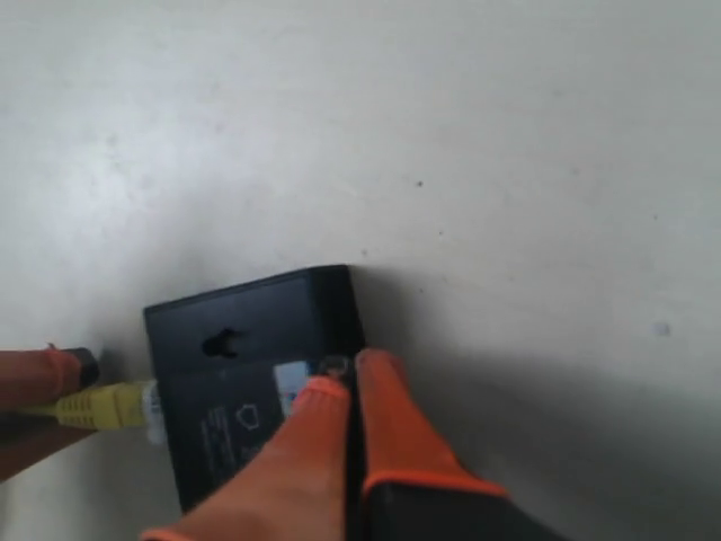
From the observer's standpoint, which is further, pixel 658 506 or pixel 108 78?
pixel 108 78

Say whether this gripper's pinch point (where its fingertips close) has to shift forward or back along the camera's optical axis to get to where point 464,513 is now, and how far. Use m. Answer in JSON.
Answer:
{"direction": "back", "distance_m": 0.055}

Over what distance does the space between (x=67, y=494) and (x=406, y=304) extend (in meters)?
0.14

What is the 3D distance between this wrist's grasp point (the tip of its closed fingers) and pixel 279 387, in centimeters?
2.0

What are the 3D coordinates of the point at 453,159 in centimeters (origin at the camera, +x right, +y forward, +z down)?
(2.3, 13.6, -2.1)

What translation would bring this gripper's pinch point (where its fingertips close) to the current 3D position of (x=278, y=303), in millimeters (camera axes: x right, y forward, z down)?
(-18, 9, -19)

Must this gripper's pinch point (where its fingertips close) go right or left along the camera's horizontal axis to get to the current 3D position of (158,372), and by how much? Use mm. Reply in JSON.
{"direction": "left", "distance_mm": 52}

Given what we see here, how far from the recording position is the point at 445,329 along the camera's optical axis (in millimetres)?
138

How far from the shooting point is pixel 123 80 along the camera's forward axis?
0.18 metres

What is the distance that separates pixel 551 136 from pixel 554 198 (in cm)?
1.4

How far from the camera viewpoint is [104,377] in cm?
18.5

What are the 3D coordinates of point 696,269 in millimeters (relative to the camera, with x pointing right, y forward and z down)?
(70, 117, 5)

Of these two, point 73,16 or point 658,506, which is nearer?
point 658,506

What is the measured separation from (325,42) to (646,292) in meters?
0.10

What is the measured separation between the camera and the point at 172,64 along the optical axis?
170mm

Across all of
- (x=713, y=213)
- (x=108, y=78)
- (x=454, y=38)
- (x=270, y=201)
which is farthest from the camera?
(x=108, y=78)

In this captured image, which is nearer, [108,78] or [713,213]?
[713,213]

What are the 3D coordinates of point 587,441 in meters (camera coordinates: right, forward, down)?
(0.051, 0.126, 0.044)

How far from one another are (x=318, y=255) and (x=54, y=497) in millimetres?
135

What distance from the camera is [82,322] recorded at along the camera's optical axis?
0.19m

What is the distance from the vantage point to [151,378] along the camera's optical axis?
0.18m

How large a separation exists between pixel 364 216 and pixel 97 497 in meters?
0.13

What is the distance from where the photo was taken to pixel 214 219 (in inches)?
6.52

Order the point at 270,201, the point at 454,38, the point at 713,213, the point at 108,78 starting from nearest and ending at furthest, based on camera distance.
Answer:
the point at 713,213, the point at 454,38, the point at 270,201, the point at 108,78

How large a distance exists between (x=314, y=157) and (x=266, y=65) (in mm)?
30

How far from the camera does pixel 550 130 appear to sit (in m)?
0.13

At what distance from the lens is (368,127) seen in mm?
145
